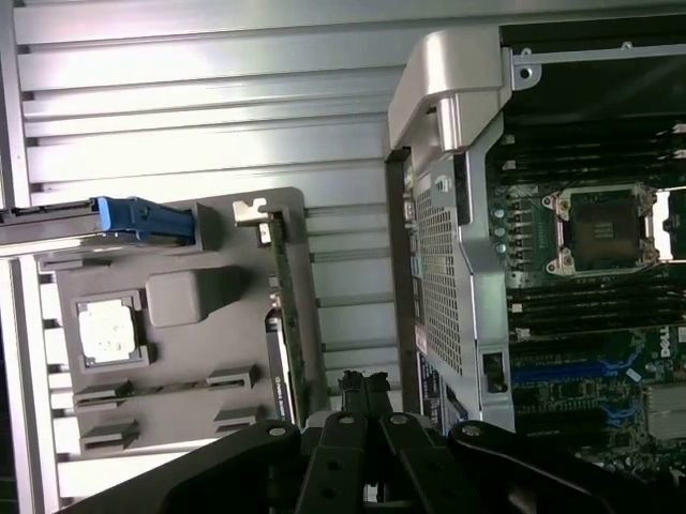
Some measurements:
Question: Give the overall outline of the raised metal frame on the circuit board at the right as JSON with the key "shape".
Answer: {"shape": "square"}

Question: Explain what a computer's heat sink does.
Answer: A heat sink draws heat away from a component, such as the processor, and releases it into the air.

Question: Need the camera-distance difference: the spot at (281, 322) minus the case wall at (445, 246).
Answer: Something like 1.9 in.

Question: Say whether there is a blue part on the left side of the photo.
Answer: Yes, there is a blue part on the left side.

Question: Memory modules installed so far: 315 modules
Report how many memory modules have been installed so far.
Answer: 315 modules

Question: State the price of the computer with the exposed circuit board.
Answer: Can't tell from the photo.

